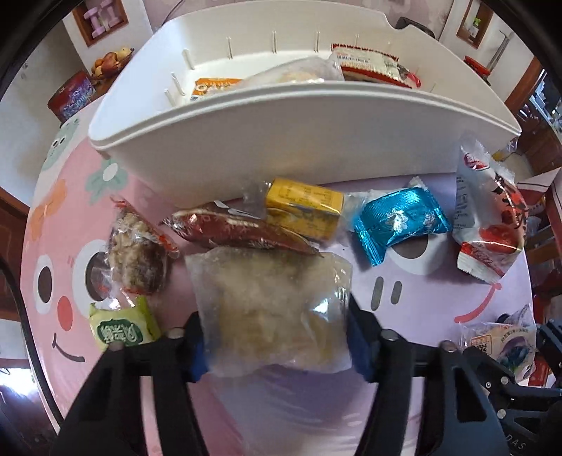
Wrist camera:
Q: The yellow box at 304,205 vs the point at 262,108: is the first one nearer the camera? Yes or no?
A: no
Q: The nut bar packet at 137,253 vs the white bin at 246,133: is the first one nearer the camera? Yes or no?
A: no
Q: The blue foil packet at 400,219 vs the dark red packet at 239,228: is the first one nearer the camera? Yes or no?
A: no
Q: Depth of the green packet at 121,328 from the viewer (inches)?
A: 3.8 in
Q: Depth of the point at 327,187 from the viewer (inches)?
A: 5.8 in
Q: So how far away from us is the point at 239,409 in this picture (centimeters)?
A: 10.3 cm
